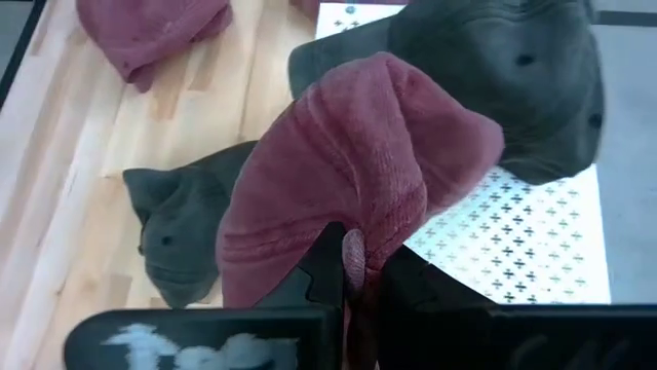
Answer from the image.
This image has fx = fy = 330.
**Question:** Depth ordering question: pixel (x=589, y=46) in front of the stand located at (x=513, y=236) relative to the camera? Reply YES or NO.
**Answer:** YES

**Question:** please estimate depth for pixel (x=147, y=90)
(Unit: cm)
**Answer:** 48.6 centimeters

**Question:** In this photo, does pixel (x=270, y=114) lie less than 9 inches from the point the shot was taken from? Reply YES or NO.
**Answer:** NO

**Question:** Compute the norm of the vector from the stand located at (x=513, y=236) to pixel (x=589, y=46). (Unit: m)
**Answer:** 0.130 meters

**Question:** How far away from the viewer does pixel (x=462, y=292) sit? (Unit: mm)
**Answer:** 63 millimeters

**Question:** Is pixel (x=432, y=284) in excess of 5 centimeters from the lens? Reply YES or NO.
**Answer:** YES

